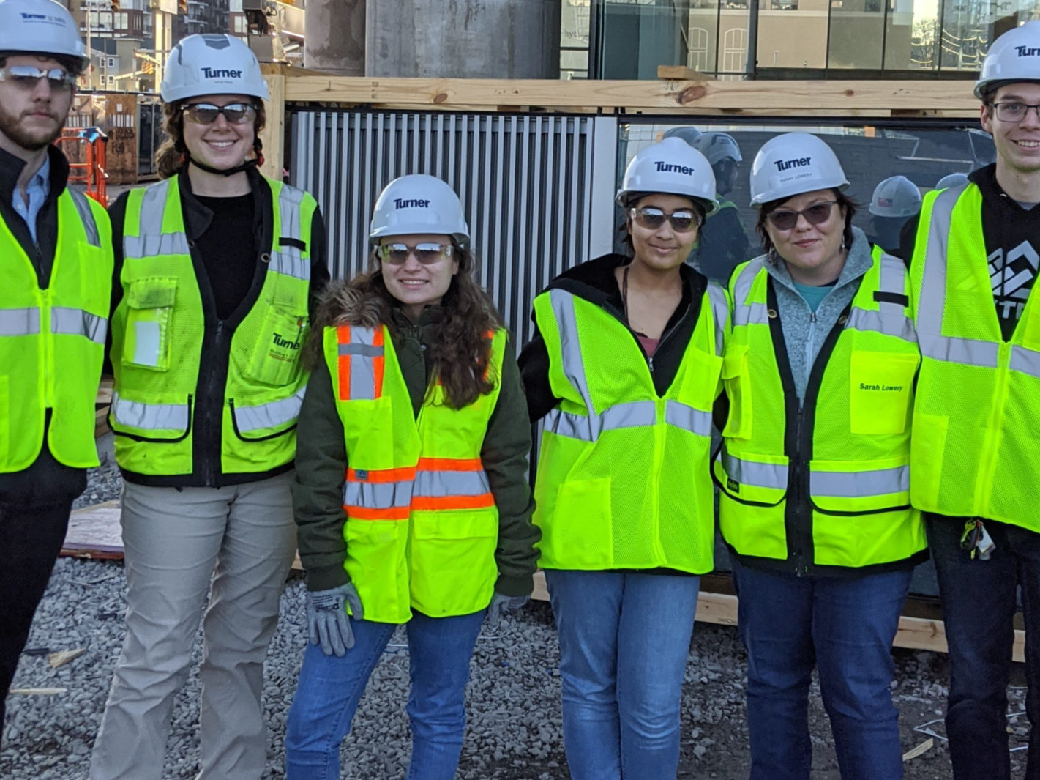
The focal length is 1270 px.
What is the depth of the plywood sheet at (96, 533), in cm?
629.7
